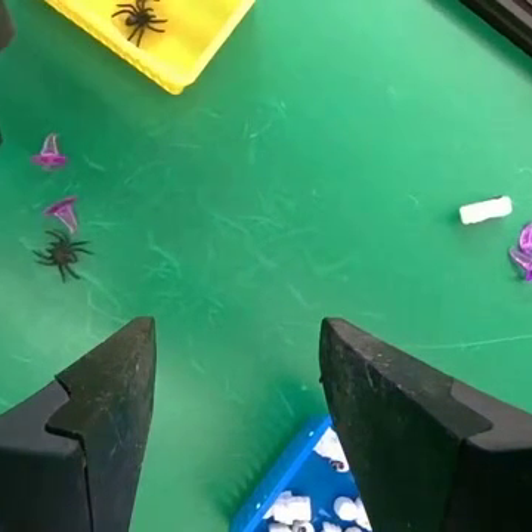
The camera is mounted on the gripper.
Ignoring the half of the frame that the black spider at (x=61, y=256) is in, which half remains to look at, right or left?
right

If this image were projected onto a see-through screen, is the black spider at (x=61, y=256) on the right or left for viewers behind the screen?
right

